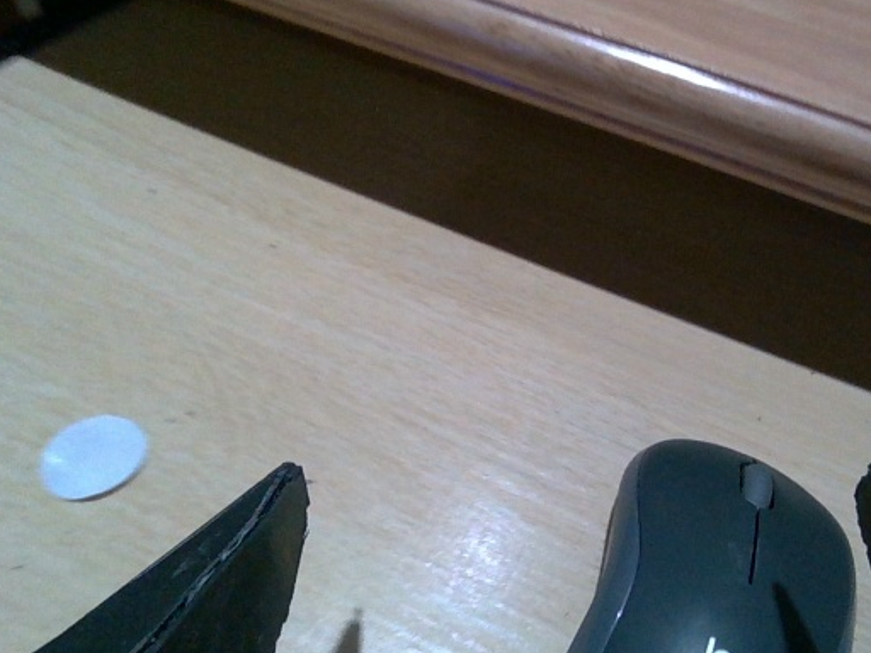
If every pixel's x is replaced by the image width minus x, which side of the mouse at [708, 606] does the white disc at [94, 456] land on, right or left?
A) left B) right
B) right
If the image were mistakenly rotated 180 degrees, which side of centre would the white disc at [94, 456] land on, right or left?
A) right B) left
A) right
